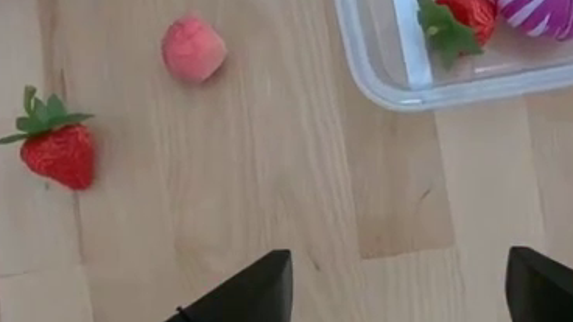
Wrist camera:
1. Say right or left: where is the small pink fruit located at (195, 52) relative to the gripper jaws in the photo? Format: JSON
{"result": "left"}
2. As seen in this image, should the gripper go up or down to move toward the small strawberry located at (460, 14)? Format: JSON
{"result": "up"}
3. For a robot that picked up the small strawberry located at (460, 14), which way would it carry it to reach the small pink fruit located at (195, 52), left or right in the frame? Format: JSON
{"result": "left"}
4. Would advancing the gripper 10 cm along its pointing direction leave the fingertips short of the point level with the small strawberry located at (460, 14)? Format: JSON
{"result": true}
